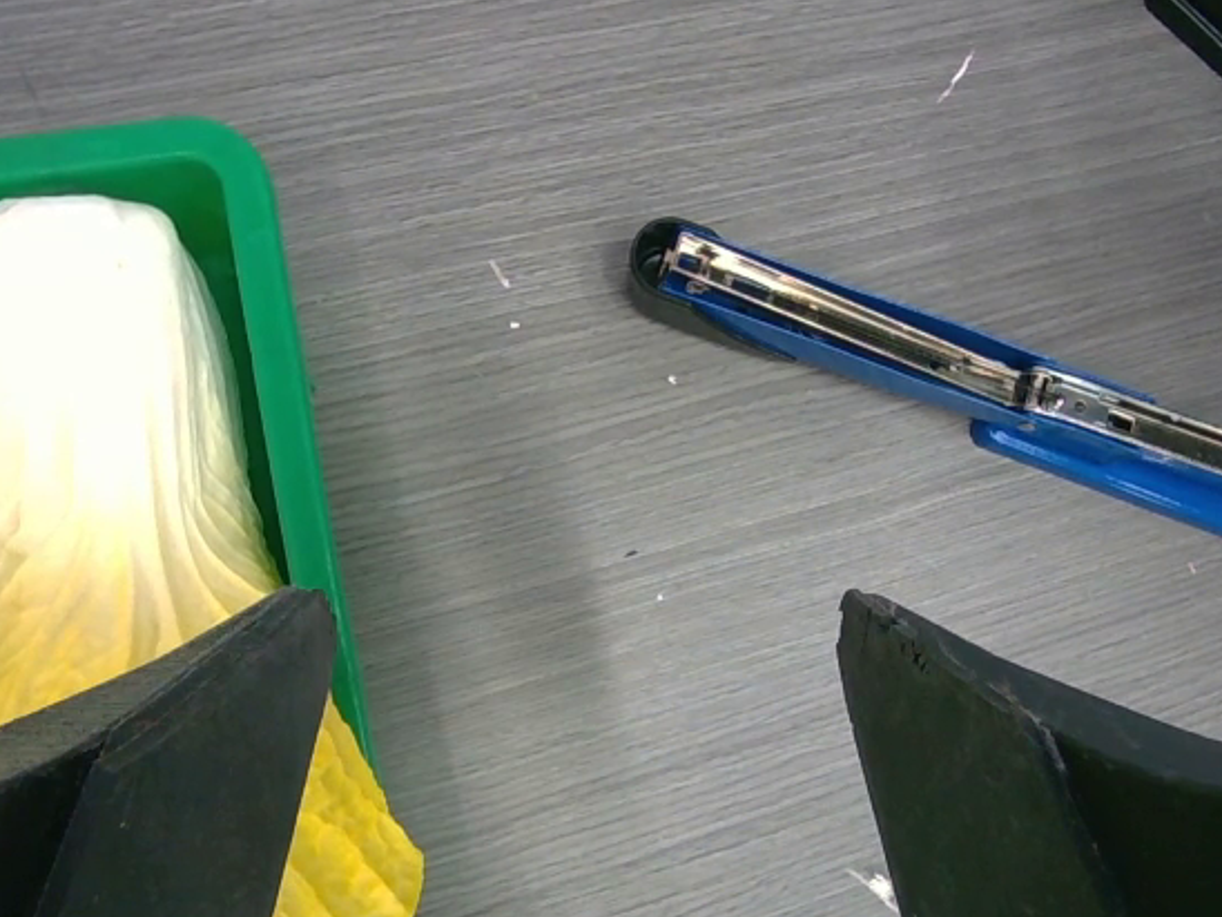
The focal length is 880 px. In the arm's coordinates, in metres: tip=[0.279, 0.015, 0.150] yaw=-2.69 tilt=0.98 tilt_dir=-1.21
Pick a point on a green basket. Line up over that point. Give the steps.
Green basket: pixel (186, 166)
Where the gripper would land: (530, 602)
Error right in the picture ≈ -0.093 m
Error up in the picture ≈ 0.109 m
Picture right, in the arm's axes = (cos(yaw), sin(yaw)) = (cos(-2.69), sin(-2.69)) = (-0.900, -0.436)
Picture up, in the arm's axes = (-sin(yaw), cos(yaw)) = (0.436, -0.900)
Move = error right * picture right + error up * picture up = -0.093 * (-0.900, -0.436) + 0.109 * (0.436, -0.900) = (0.131, -0.058) m
Goal = tip + move = (0.279, 0.015) + (0.131, -0.058) = (0.410, -0.043) m
Distance to move = sqrt(0.131^2 + (-0.058)^2) = 0.143 m
Lined up to begin with (within 0.02 m)? 0.143 >= 0.02, so no
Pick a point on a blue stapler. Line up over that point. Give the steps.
Blue stapler: pixel (1049, 416)
Where the gripper would land: (530, 602)
Error right in the picture ≈ 0.170 m
Error up in the picture ≈ 0.061 m
Picture right, in the arm's axes = (cos(yaw), sin(yaw)) = (cos(-2.69), sin(-2.69)) = (-0.900, -0.436)
Picture up, in the arm's axes = (-sin(yaw), cos(yaw)) = (0.436, -0.900)
Move = error right * picture right + error up * picture up = 0.170 * (-0.900, -0.436) + 0.061 * (0.436, -0.900) = (-0.126, -0.129) m
Goal = tip + move = (0.279, 0.015) + (-0.126, -0.129) = (0.153, -0.114) m
Distance to move = sqrt((-0.126)^2 + (-0.129)^2) = 0.180 m
Lined up to begin with (within 0.02 m)? 0.180 >= 0.02, so no
